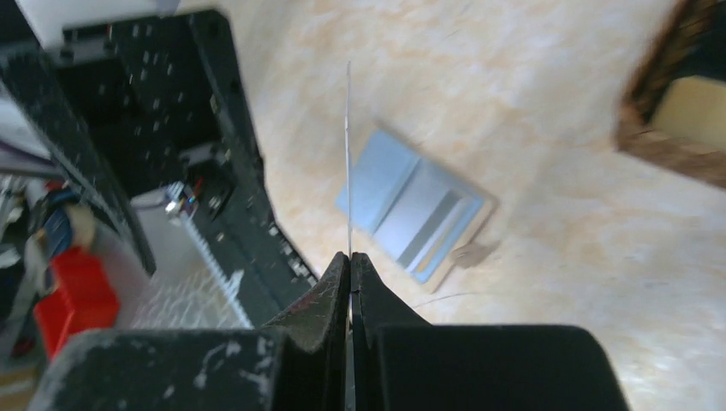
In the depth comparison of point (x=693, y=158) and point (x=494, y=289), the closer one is point (x=693, y=158).
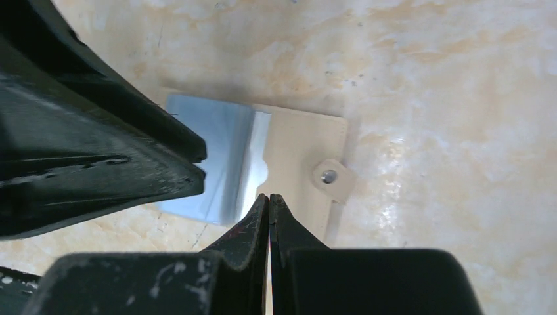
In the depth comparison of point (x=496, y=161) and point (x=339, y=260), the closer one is point (x=339, y=260).
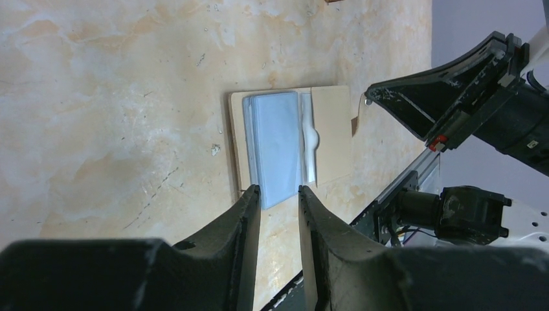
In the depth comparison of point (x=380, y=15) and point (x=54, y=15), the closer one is point (x=54, y=15).
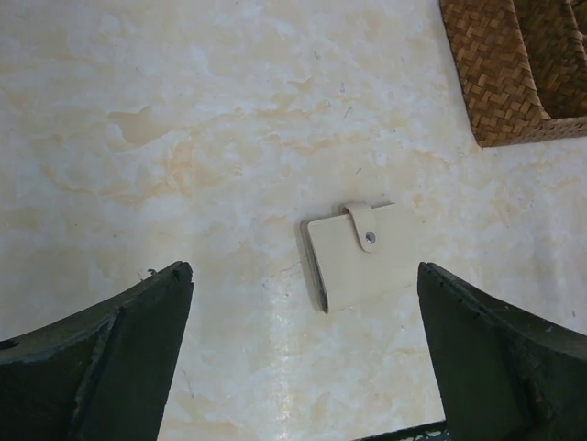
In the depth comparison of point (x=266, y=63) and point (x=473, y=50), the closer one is point (x=266, y=63).
